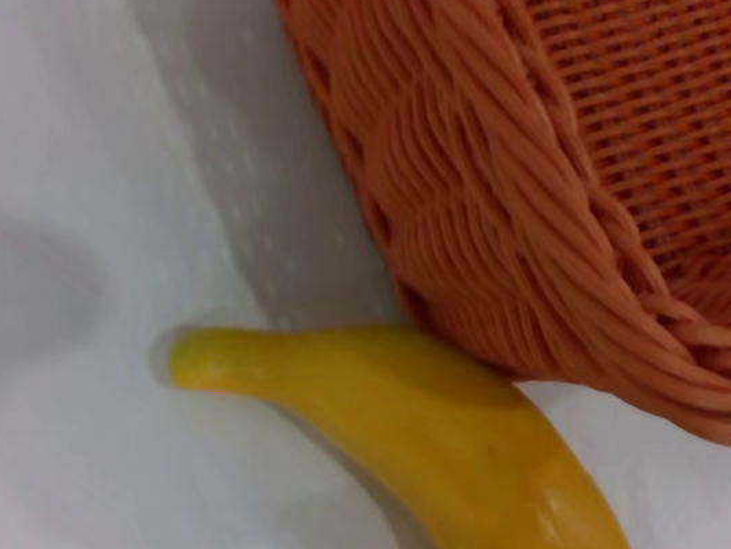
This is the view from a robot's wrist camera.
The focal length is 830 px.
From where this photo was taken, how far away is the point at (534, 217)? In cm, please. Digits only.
12.9
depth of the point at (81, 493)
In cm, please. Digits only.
17.3
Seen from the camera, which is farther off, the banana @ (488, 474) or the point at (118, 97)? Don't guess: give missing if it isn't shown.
point at (118, 97)
